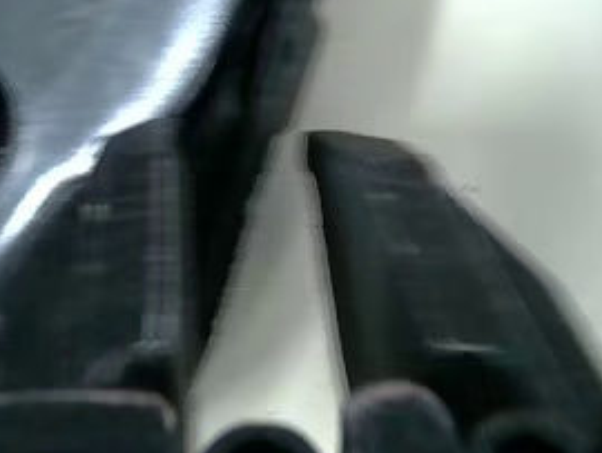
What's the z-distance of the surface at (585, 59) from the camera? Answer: The surface at (585, 59) sits about 124 millimeters away.
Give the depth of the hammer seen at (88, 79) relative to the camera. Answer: I'd say 110 millimeters.
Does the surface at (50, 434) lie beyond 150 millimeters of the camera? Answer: nope
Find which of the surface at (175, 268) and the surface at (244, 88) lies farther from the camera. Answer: The surface at (244, 88) is the farther one.
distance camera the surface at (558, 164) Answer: Maybe 123 millimeters.
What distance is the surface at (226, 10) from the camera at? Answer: Around 110 millimeters.
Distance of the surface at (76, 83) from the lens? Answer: Estimated at 110 millimeters.
